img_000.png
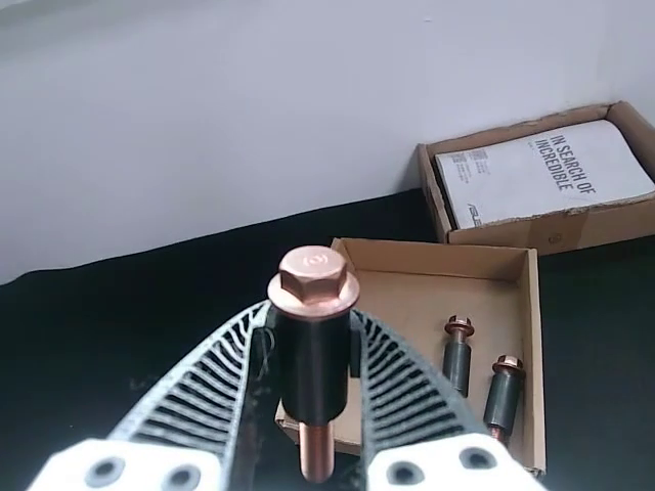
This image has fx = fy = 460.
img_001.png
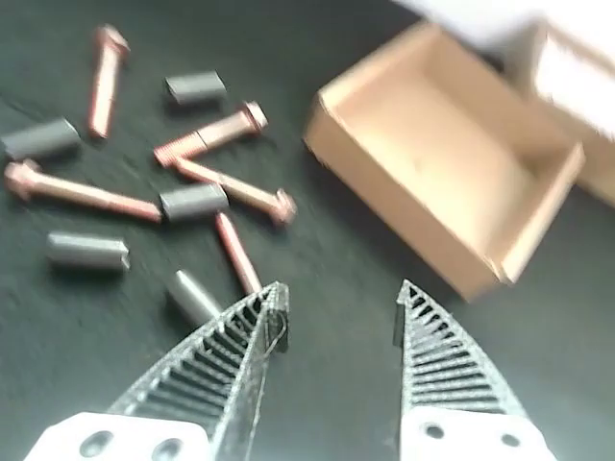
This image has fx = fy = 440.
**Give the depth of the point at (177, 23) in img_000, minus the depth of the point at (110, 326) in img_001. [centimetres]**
11.3 centimetres.

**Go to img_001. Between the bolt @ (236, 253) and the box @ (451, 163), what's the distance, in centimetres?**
19.3 centimetres.

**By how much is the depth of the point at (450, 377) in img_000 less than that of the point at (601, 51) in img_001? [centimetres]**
9.0 centimetres.

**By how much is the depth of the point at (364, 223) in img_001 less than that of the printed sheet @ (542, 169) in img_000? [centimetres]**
8.1 centimetres.

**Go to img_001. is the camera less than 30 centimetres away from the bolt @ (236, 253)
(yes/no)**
Yes.

